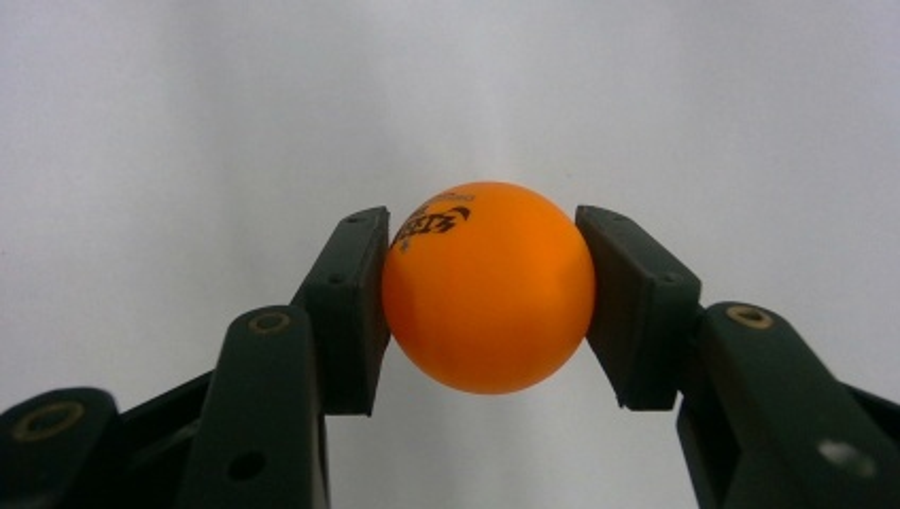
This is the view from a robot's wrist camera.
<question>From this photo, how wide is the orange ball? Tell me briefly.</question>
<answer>Probably around 4.0 cm.</answer>
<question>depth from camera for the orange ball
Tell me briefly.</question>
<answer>The orange ball sits about 8.1 cm away.</answer>
